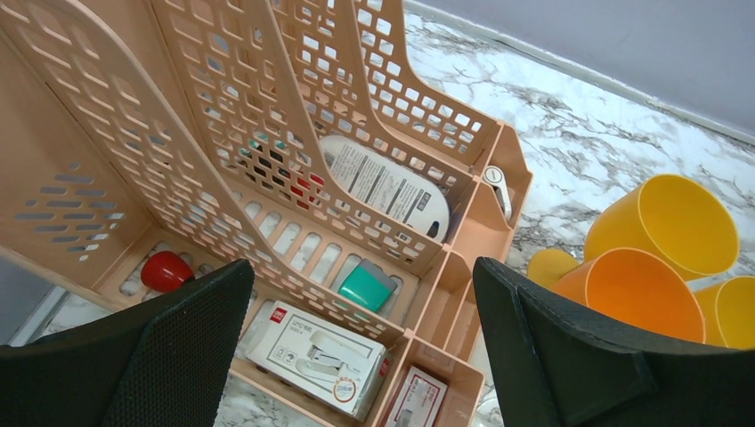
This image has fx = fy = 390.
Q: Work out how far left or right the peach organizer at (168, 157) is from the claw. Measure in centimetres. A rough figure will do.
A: 11cm left.
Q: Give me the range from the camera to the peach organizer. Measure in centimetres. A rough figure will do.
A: 21cm.
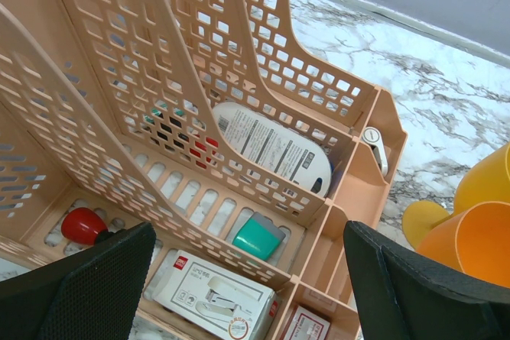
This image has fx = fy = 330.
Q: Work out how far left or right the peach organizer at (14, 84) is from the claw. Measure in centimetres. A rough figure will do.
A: 14cm left.
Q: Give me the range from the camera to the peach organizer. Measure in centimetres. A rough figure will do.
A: 19cm.
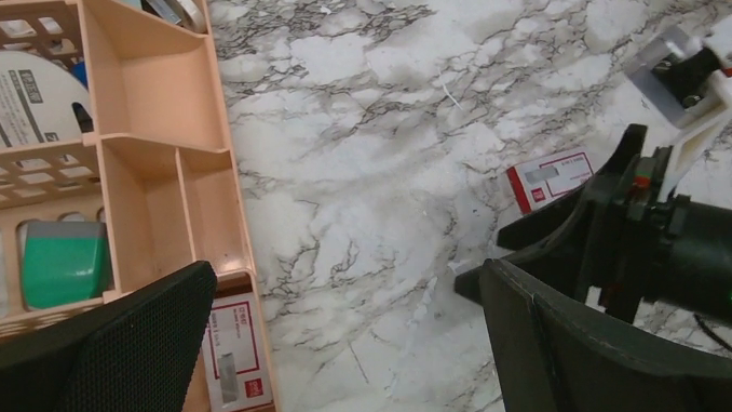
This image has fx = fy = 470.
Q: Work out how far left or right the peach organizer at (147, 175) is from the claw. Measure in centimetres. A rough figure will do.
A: 13cm left.
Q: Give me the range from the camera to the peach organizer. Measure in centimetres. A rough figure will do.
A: 29cm.
